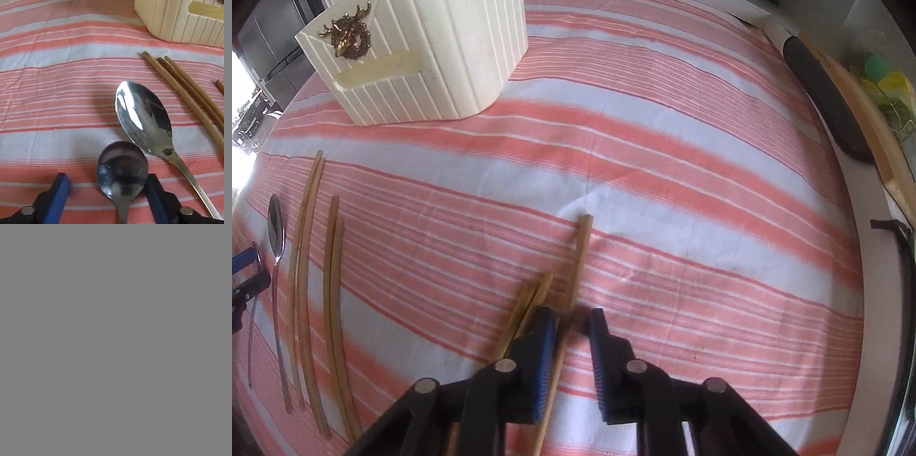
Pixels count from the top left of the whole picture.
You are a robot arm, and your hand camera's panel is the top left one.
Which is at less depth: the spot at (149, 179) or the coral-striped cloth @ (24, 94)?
The spot at (149, 179)
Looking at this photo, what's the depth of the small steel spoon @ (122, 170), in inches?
4.0 in
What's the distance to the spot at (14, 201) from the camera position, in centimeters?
10.2 cm
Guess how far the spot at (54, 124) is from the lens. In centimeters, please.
13.8 cm
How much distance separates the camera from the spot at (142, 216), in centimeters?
10.2 cm
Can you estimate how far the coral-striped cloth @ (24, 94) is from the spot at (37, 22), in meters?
0.149 m
